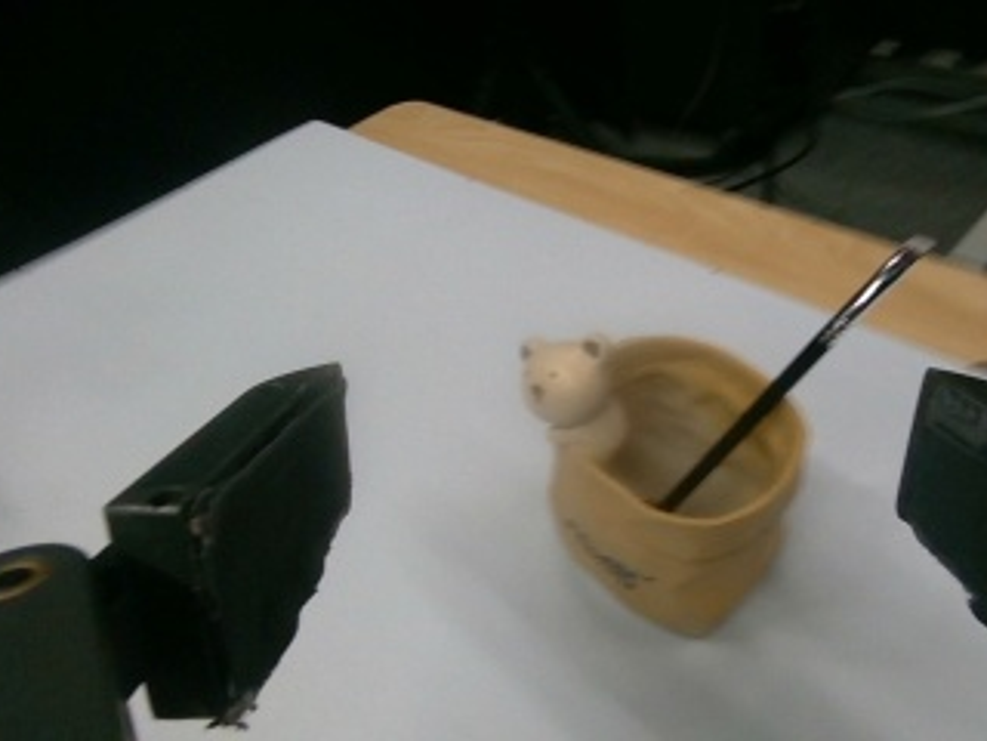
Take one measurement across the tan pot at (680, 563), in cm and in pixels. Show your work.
Physical span ≈ 8.8 cm
Opposite edges: (612, 591), (745, 368)
Apparent span = √((745 - 612)² + (591 - 368)²) = 260 px
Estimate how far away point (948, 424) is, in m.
0.083
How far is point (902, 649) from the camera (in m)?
0.223
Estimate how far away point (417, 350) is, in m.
0.357
